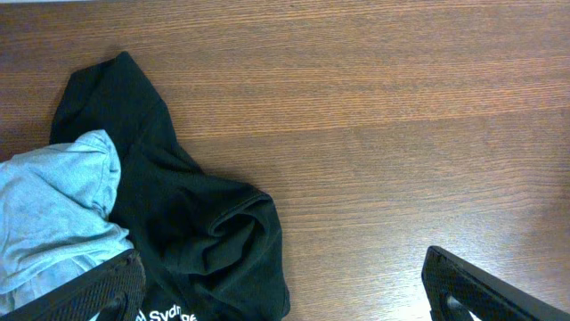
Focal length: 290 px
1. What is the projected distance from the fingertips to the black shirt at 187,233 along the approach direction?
5.4 in
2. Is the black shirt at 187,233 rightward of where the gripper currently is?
No
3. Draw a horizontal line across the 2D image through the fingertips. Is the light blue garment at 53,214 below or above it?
Above
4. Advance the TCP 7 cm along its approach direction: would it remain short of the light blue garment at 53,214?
Yes
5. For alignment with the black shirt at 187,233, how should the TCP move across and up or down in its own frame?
3.5 in left, then 4.1 in down
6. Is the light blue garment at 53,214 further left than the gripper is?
Yes
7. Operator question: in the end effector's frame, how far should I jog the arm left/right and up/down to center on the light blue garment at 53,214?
7.5 in left, then 2.8 in down
